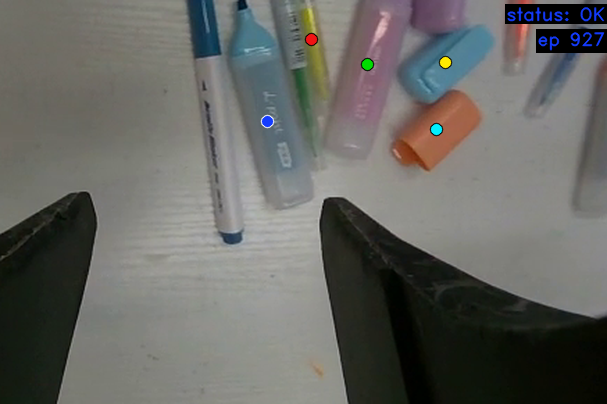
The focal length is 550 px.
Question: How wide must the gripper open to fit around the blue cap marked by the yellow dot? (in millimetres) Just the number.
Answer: 26

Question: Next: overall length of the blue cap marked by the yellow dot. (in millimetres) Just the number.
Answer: 49

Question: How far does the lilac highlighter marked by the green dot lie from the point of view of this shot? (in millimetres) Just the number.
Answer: 265

